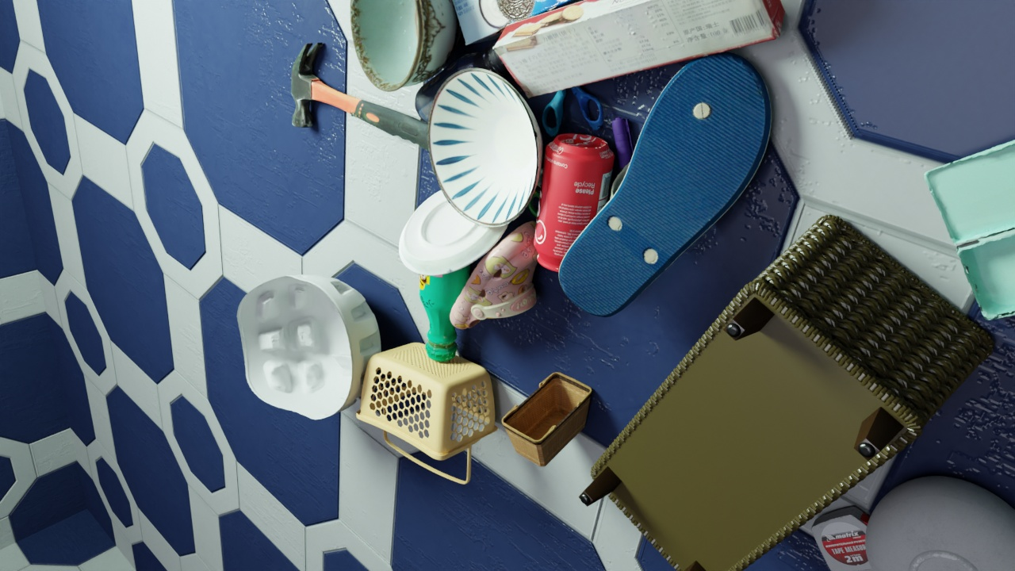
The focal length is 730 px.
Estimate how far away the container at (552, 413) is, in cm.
91.4
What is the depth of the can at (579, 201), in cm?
80.5
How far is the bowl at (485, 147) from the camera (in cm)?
83.8
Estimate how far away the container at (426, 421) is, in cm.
105.8
